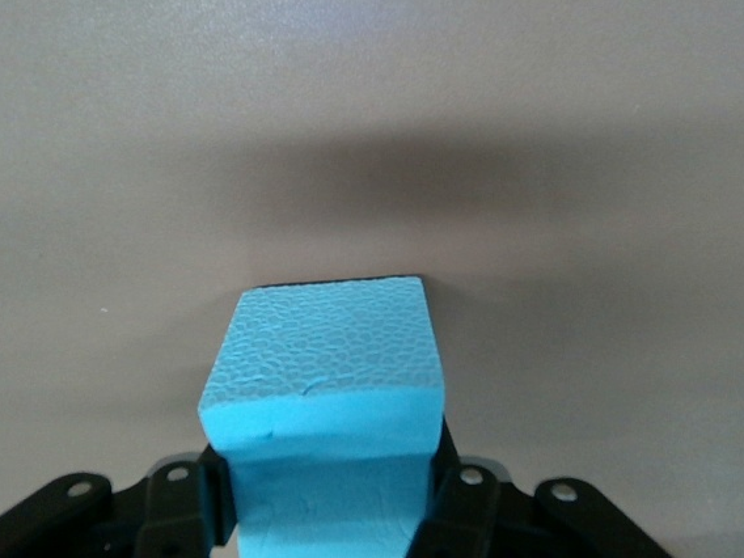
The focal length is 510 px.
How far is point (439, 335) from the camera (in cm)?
18.4
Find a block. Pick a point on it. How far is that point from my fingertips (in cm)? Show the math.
Where the fingertips would meet: pixel (341, 430), depth ≈ 16.4 cm
Block: pixel (324, 400), depth ≈ 11.5 cm
Forward = object depth - fingertip depth = 11.5 - 16.4 = -4.9 cm
Right of the fingertips ≈ -0.1 cm
Down from the fingertips ≈ -2.5 cm
Total distance = sqrt(forward^2 + right^2 + down^2) = sqrt((-4.9)^2 + (-0.1)^2 + (-2.5)^2) = 5.5 cm
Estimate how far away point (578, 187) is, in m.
0.167
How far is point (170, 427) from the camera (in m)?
0.196
